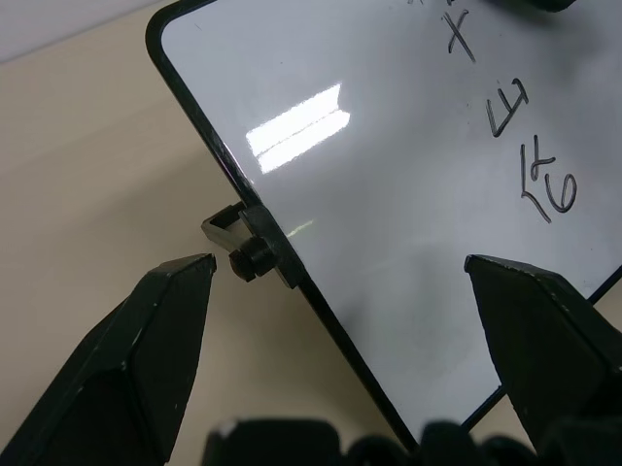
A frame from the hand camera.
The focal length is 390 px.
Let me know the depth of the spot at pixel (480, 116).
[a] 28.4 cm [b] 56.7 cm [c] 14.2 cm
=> [c] 14.2 cm
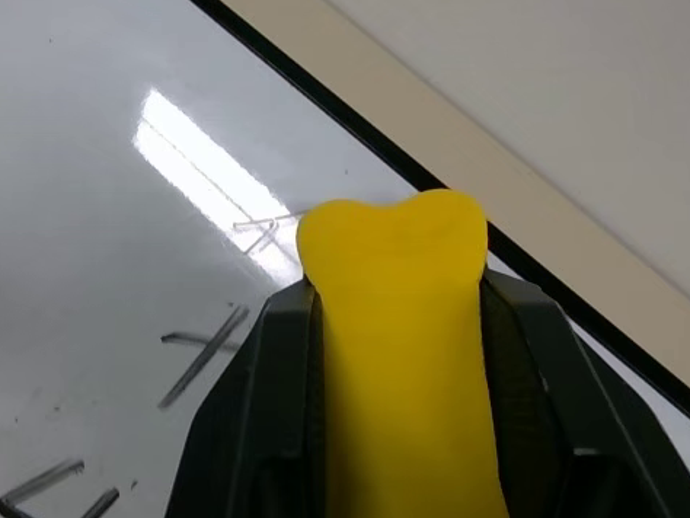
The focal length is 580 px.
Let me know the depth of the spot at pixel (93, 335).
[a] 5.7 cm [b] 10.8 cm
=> [b] 10.8 cm
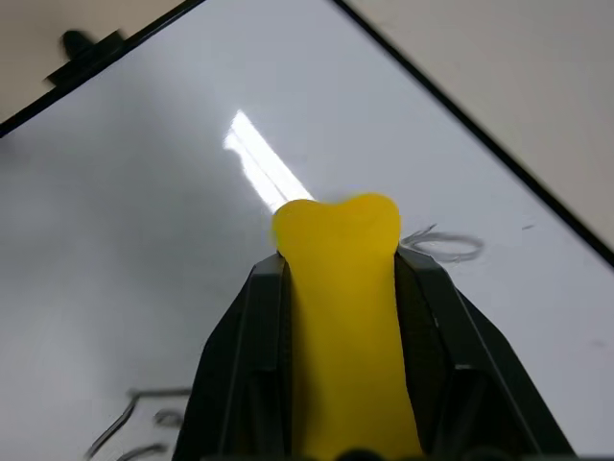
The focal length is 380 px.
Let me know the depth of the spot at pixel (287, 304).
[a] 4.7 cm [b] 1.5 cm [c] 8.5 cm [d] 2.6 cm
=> [c] 8.5 cm
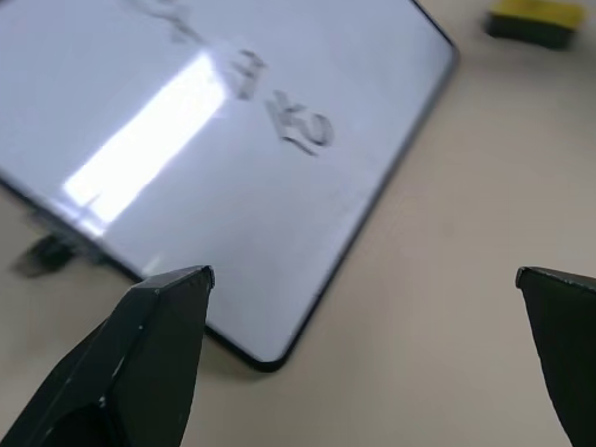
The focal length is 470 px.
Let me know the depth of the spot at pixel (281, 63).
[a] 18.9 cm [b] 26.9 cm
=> [b] 26.9 cm
